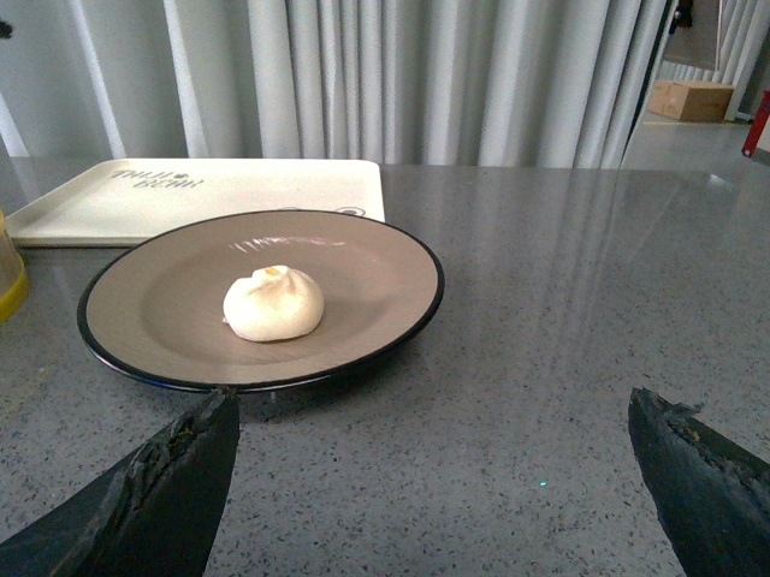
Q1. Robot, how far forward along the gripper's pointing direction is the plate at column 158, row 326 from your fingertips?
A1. Approx. 0.163 meters

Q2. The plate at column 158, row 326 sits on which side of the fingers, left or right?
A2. Left

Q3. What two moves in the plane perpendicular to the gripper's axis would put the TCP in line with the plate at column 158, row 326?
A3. 0.145 meters to the left, 0.091 meters down

